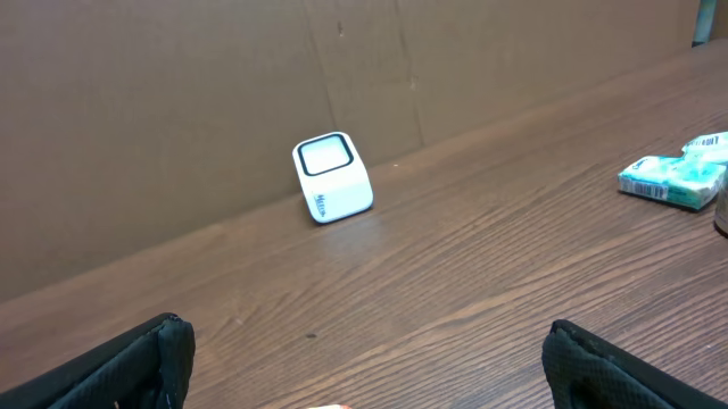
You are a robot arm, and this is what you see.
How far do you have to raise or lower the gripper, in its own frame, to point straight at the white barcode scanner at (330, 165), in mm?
down: 104 mm

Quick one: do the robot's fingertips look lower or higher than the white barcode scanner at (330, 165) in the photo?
lower

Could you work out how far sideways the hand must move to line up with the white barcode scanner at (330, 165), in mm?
left: 49 mm

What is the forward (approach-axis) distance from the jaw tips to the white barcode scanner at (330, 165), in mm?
415 mm

